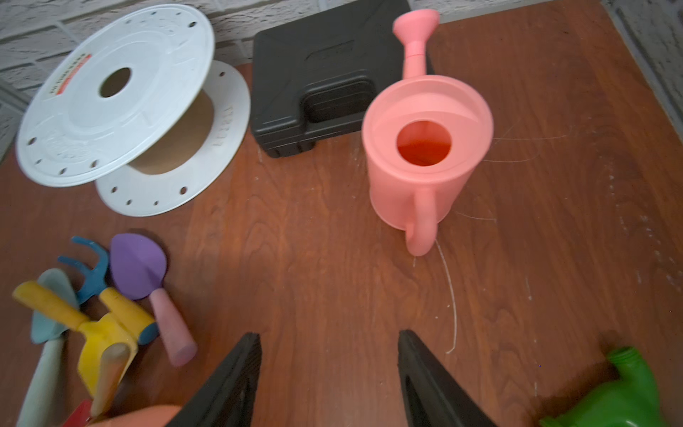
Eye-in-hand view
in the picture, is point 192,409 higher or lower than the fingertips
lower

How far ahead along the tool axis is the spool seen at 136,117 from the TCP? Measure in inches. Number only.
9.8

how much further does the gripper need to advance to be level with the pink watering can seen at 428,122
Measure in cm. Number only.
13.3

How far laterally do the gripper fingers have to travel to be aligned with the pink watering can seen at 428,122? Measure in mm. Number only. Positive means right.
75

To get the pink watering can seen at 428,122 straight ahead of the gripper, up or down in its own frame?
up

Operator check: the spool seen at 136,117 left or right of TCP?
left

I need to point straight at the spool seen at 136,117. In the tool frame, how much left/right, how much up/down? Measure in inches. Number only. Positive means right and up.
-9.6, 2.0

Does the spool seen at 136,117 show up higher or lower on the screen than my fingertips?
higher

